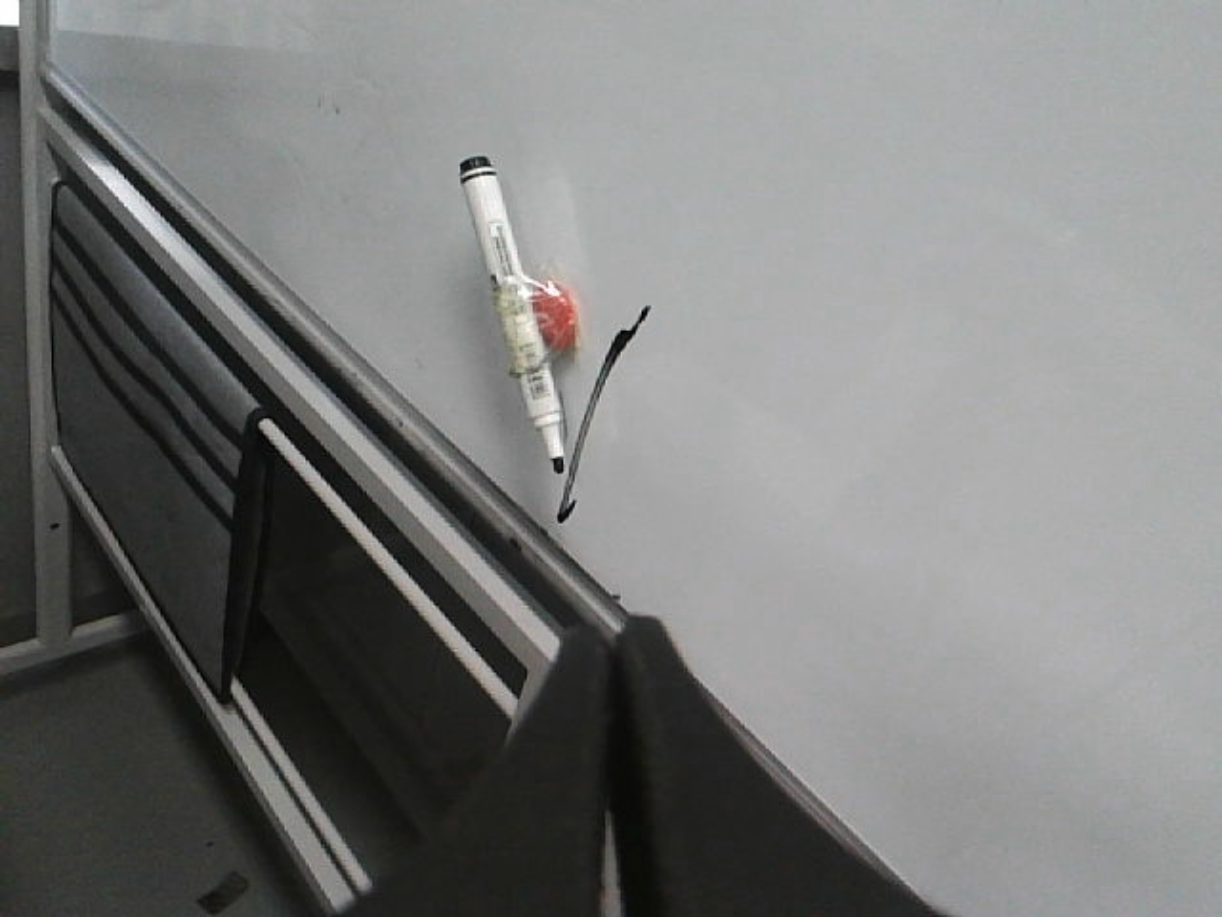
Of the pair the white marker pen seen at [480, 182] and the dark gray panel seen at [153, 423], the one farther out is the dark gray panel.
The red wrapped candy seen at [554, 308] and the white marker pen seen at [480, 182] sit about 6.0 cm from each other.
